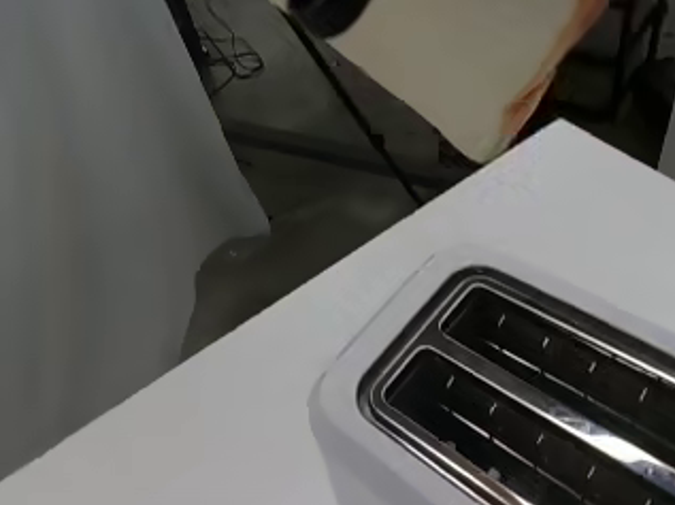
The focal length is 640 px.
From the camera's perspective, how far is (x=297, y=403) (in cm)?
36.8

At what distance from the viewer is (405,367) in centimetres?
32.1

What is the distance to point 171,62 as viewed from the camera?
1.240 meters

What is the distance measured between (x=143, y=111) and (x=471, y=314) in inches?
39.47

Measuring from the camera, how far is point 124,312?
4.113 ft

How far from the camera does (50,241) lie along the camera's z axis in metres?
1.078

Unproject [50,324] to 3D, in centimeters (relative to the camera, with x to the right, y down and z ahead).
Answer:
(-48.7, 12.3, 110.6)

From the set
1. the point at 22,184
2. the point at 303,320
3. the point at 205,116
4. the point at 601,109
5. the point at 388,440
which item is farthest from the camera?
the point at 601,109

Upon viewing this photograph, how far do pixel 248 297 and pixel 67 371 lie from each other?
0.519m

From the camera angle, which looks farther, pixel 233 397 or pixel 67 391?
pixel 67 391

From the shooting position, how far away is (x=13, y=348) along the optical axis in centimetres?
105.1

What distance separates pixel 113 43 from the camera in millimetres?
1115

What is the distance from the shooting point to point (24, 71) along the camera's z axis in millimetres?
985

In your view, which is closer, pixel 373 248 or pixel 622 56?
pixel 373 248

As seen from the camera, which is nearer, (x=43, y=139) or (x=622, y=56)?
(x=43, y=139)

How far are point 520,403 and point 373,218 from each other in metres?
1.431

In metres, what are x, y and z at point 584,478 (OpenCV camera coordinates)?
(0.109, 0.099, 0.286)

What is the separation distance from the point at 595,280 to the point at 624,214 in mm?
59

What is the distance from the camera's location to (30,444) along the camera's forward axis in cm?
111.1

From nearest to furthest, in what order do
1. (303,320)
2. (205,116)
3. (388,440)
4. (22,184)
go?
(388,440) → (303,320) → (22,184) → (205,116)

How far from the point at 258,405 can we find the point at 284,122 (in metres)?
1.827

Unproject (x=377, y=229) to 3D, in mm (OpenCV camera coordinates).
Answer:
(106, -62, 1693)

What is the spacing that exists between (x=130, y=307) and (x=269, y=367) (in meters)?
0.952
